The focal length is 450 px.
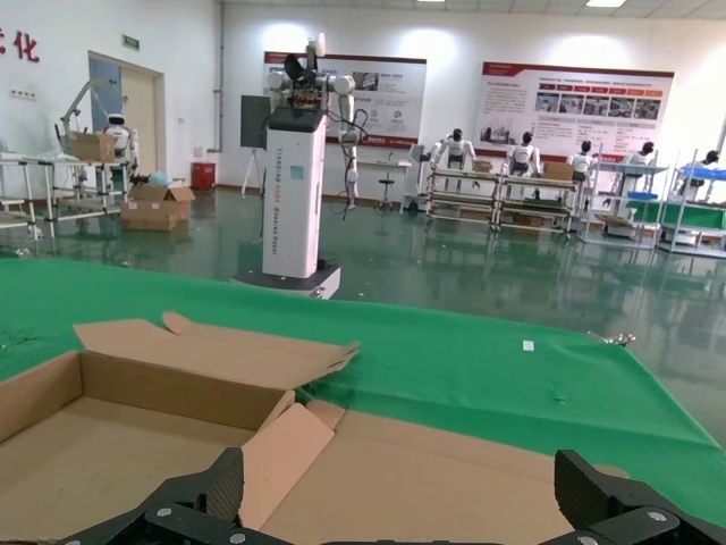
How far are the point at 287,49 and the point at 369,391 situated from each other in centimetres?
713.3

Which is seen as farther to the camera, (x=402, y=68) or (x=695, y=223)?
(x=402, y=68)

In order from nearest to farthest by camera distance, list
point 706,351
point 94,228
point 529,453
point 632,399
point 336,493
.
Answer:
point 336,493 < point 529,453 < point 632,399 < point 706,351 < point 94,228

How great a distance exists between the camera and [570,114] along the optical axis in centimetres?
614.7

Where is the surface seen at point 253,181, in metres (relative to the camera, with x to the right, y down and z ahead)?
(-1.799, -1.511, 7.141)

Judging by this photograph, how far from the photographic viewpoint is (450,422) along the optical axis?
19.17 inches

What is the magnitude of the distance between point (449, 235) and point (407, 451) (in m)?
5.161

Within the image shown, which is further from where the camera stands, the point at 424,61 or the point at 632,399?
the point at 424,61

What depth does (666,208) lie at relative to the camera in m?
5.291

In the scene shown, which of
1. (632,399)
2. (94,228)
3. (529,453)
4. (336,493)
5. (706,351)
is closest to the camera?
(336,493)

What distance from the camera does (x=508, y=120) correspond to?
6.333 metres

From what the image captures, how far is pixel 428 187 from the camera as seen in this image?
6.488 meters

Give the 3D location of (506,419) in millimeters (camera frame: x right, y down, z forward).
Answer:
(160, 164, 503)

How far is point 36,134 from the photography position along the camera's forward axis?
484.4 cm

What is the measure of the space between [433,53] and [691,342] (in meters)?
5.078

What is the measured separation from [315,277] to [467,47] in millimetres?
5066

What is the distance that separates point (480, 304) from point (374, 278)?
901mm

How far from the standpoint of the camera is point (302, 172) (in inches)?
97.73

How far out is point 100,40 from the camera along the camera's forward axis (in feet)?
17.395

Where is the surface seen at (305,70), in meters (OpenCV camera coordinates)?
(-0.341, -1.165, 2.525)

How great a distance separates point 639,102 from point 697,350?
4560 mm

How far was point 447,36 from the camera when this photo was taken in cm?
622.7
